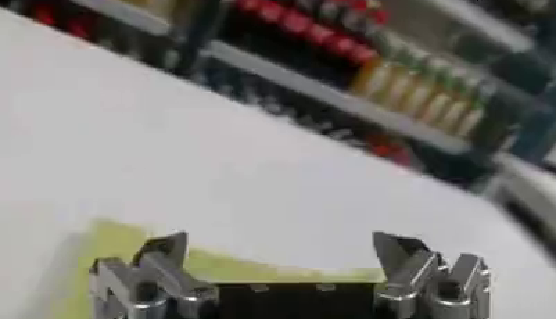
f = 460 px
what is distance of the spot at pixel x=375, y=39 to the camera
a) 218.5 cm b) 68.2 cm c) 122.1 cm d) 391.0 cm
c
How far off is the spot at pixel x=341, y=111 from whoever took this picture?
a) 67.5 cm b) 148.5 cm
b
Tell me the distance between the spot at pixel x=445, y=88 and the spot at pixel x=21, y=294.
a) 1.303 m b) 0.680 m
a
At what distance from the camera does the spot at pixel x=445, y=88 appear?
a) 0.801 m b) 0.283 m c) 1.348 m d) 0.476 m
c
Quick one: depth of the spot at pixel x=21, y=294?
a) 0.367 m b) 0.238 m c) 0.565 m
b
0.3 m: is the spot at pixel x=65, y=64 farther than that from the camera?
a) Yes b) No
a
